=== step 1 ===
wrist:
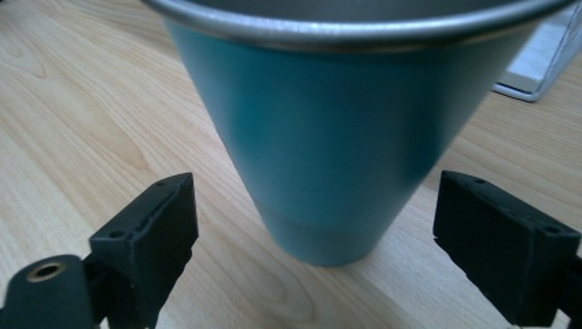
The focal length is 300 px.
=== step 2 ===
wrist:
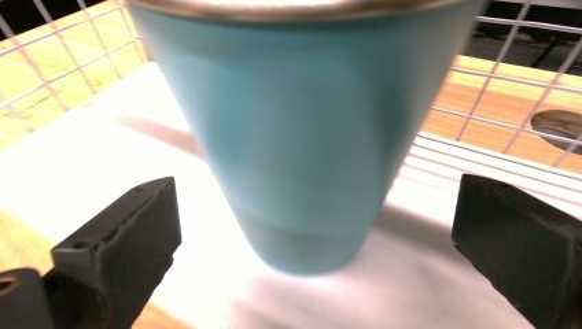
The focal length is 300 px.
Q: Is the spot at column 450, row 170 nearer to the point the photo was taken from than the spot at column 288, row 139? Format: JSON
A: {"answer": false}
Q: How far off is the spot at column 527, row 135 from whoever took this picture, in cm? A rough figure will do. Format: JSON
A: {"answer_cm": 21}
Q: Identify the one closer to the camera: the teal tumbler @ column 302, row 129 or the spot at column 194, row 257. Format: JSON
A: {"answer": "teal tumbler @ column 302, row 129"}
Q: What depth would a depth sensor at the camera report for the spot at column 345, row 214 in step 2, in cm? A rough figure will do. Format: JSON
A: {"answer_cm": 9}
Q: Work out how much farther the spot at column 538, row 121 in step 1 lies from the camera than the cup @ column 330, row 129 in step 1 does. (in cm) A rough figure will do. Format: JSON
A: {"answer_cm": 13}
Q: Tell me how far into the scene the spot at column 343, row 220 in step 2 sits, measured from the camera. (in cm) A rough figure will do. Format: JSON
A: {"answer_cm": 10}
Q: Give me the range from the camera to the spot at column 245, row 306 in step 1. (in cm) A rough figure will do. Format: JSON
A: {"answer_cm": 12}
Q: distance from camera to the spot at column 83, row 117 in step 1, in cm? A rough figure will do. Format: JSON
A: {"answer_cm": 20}
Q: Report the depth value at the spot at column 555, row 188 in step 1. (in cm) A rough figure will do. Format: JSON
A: {"answer_cm": 15}
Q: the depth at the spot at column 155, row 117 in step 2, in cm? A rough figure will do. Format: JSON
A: {"answer_cm": 22}
